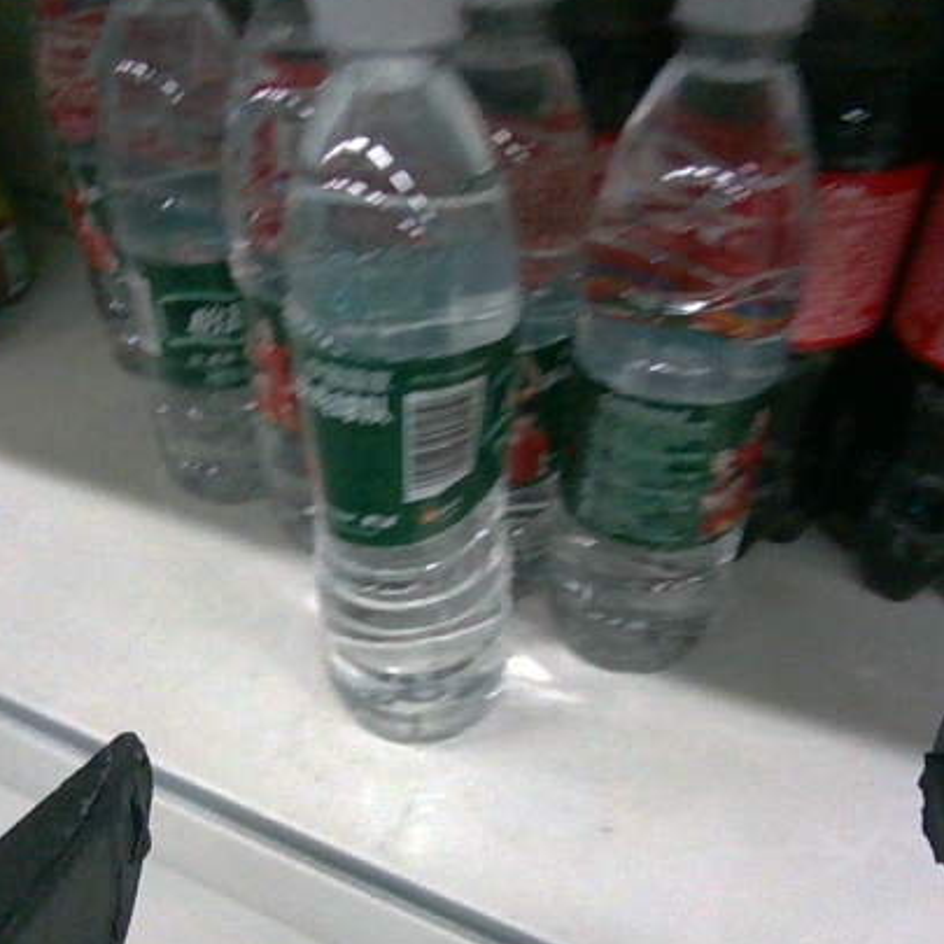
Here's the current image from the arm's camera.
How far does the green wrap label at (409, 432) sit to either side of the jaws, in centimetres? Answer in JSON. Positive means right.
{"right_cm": -1.9}
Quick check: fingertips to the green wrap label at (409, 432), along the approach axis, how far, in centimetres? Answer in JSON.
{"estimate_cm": 13.3}
